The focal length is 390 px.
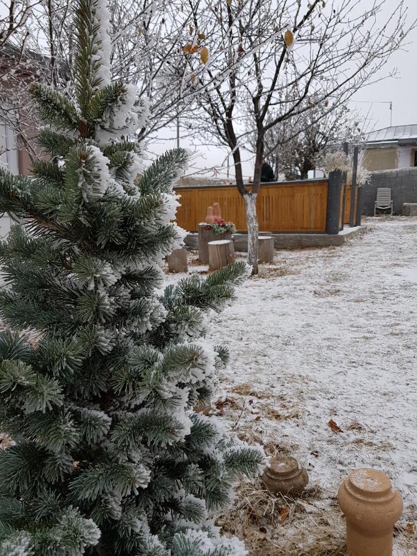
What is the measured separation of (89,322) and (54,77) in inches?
122

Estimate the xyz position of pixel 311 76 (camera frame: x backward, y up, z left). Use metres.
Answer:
(-6.77, 3.49, -1.79)

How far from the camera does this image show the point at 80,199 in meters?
1.14

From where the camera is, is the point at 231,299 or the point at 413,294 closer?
the point at 231,299

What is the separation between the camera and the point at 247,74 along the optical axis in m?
6.02

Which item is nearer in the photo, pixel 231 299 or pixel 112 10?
pixel 231 299

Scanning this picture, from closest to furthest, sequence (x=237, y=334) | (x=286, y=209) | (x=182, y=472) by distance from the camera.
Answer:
1. (x=182, y=472)
2. (x=237, y=334)
3. (x=286, y=209)

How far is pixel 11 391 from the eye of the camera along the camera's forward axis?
1.06m

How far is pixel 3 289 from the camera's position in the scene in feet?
4.49

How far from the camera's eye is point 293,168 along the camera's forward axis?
24769 mm

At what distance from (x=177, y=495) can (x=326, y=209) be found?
11037mm

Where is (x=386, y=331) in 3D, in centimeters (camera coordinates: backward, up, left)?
(-489, -67, -223)

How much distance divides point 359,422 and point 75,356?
100 inches

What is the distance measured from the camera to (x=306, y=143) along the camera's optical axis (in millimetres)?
21925

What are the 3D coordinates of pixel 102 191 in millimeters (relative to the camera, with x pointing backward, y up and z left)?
(-1106, 246, 300)

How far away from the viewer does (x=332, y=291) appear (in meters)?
6.90

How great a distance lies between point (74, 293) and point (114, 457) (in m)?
0.55

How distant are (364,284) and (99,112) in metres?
6.88

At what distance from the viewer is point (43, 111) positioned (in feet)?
4.09

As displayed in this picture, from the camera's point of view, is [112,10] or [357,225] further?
[357,225]

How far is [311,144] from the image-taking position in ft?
71.3

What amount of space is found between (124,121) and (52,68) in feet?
8.49

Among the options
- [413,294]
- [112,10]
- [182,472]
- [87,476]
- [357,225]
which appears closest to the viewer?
[87,476]
